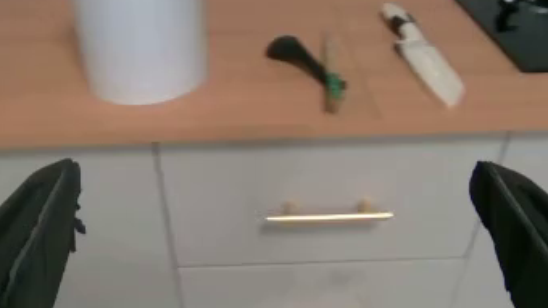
Pixel 453,4 lies at roughly 80.8 cm from the camera.
Pixel 450,291 appears at a camera distance of 73.9 cm.
In this image, the depth of pixel 535,52 is roughly 66.9 cm.
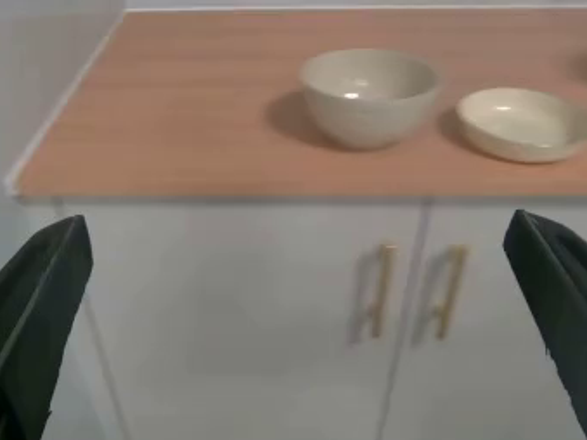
Pixel 404,12 lies at roughly 100.8 cm from the camera.
Pixel 132,130 appears at a camera distance of 61.2 cm.
In this image, the depth of pixel 64,122 is roughly 62.3 cm.
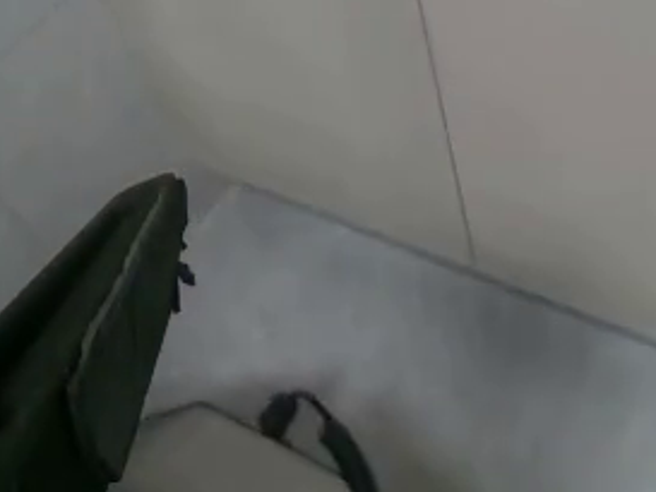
Pixel 200,236 lies at roughly 109.0 cm from the camera.
Pixel 587,188 appears at a camera distance of 58.7 cm.
In this image, the depth of pixel 306,178 is roughly 87.4 cm.
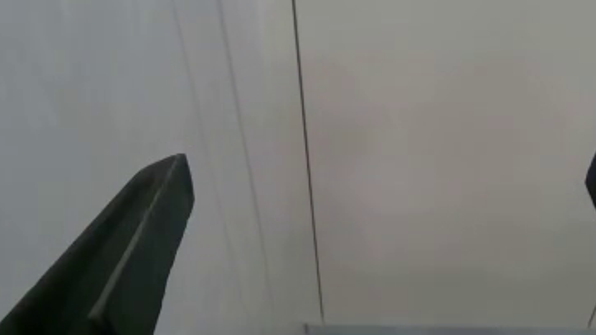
Pixel 175,94 lies at roughly 30.1 cm from the camera.
Pixel 89,61 appears at a camera distance of 21.9 cm.
In this image, the depth of pixel 456,286 is roughly 70.2 cm.
